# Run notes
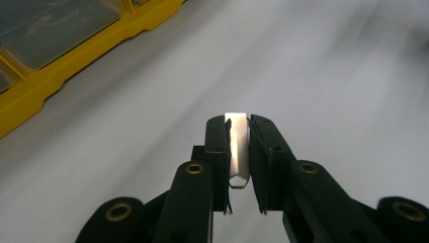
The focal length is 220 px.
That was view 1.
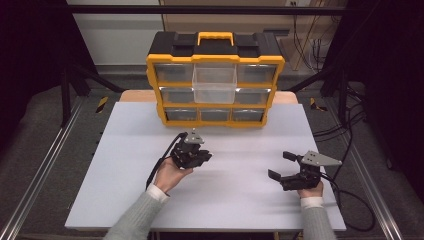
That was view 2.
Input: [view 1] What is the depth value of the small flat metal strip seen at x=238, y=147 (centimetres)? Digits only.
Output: 9.2
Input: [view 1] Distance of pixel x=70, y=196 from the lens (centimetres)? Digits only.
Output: 17.0
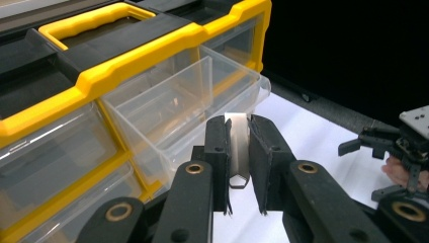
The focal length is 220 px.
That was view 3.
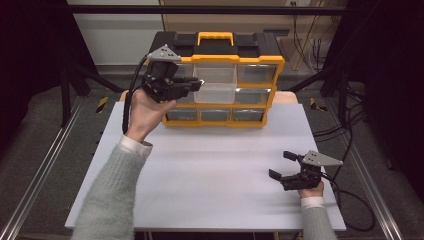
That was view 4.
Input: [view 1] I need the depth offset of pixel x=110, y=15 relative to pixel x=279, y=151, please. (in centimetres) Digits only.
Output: 14.9
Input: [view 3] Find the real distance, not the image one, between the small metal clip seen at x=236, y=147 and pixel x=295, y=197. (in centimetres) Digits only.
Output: 3.4
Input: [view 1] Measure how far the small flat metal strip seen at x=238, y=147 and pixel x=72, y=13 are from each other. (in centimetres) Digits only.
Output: 19.9
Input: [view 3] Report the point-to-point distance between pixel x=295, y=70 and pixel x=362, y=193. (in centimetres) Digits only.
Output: 119.8
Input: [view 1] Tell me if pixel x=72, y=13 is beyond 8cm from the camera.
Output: Yep.
